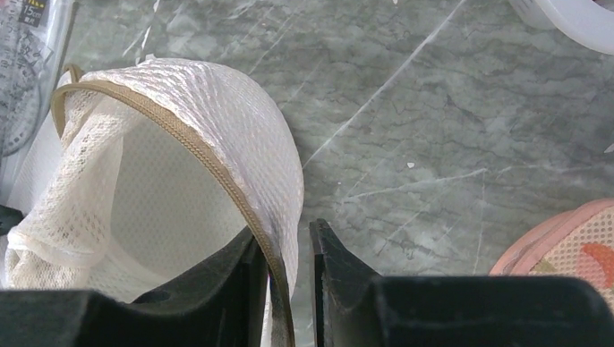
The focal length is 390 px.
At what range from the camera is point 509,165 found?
24.4 cm

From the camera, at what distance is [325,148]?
0.866 ft

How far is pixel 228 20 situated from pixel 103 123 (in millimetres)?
161

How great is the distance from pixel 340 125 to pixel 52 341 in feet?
0.786

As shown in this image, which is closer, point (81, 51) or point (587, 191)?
point (587, 191)

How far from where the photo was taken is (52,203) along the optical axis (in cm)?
15.4

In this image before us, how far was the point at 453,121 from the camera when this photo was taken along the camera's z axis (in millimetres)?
249

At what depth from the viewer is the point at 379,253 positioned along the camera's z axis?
0.259m

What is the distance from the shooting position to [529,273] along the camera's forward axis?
0.215 m

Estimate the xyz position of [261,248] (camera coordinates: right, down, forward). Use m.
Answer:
(-0.013, 0.022, 0.113)

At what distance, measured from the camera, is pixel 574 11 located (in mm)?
141

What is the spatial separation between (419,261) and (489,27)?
156 mm

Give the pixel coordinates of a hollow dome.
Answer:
[186,161]

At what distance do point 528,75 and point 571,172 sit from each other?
0.065m

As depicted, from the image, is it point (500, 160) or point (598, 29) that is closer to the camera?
point (598, 29)

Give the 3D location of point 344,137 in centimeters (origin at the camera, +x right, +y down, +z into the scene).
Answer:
(2.5, -2.4, 26.2)

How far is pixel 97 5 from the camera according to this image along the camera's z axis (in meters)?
0.292

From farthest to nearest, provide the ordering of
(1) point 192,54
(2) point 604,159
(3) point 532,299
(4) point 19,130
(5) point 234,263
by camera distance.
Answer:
(4) point 19,130, (1) point 192,54, (2) point 604,159, (5) point 234,263, (3) point 532,299
